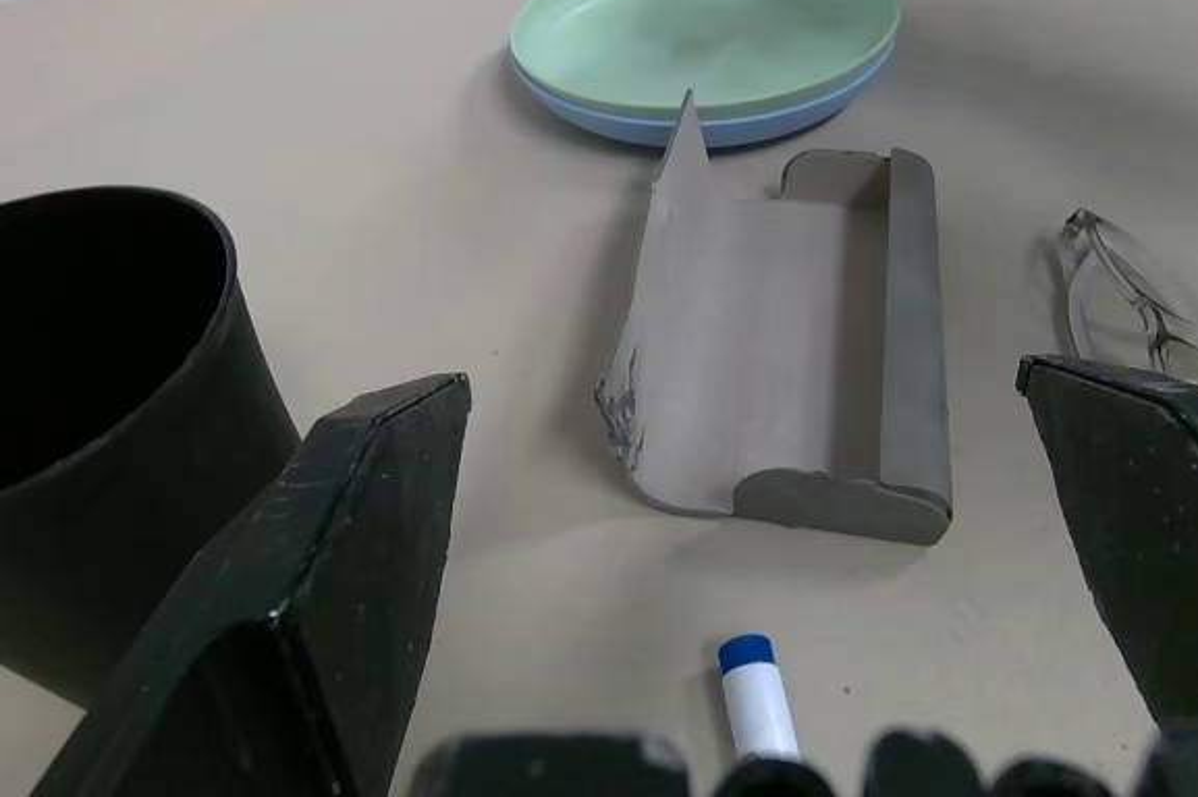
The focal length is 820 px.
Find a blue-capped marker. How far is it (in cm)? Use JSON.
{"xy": [750, 673], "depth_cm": 19.1}
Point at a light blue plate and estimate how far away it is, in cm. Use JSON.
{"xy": [740, 131], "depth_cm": 35.6}
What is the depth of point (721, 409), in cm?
26.3
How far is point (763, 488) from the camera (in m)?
0.22
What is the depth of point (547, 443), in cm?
26.4
